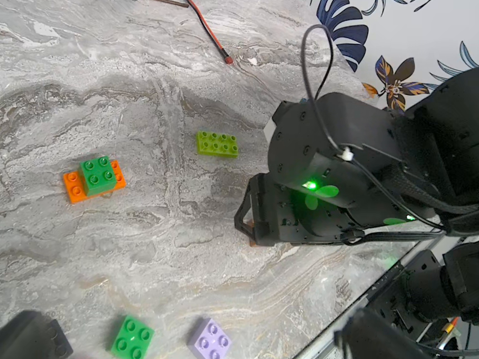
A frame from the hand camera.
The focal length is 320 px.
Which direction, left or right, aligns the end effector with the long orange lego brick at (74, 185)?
left

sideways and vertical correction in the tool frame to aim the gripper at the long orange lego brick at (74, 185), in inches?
left 5.4 in and down 4.4 in

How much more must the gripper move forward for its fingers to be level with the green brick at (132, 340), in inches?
5.3 in

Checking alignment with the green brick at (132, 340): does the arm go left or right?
left

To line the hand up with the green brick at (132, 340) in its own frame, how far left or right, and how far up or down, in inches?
left 2.4 in and down 8.1 in

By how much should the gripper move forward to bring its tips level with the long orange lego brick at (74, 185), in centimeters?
24.1 cm

